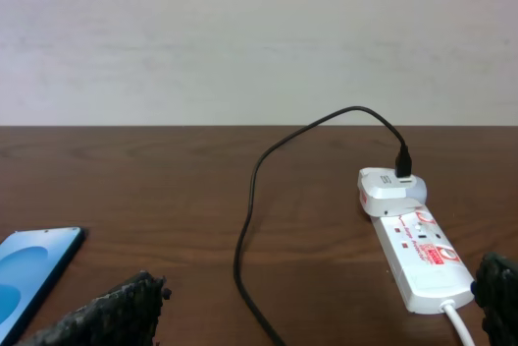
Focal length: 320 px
Q: lateral offset of the phone from the end effector's fingertips. I need it in meters. Digits only. Use signs: + is left.

+0.264

How much reach is still needed along the approach axis to get level with the phone? I need it in meters. Digits only.

0.173

